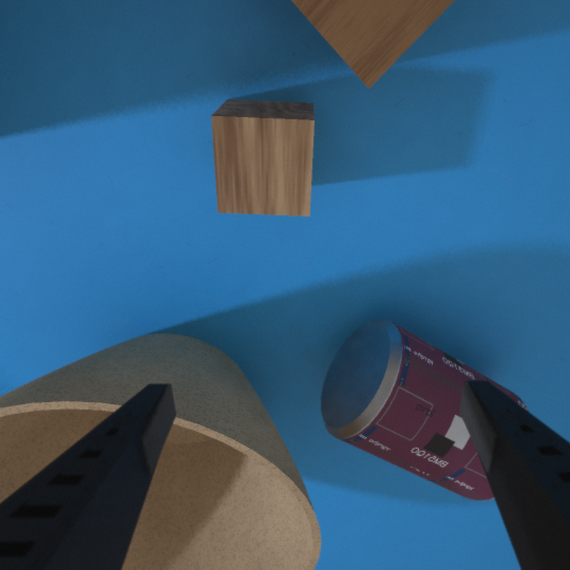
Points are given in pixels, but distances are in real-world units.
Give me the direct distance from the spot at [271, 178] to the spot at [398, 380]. 11.8 centimetres
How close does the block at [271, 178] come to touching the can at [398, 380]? 8.4 centimetres
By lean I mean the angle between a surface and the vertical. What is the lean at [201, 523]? 25 degrees
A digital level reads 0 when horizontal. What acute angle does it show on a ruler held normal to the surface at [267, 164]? 90 degrees
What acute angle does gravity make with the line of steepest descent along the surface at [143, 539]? 25 degrees
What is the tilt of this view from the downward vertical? 32 degrees
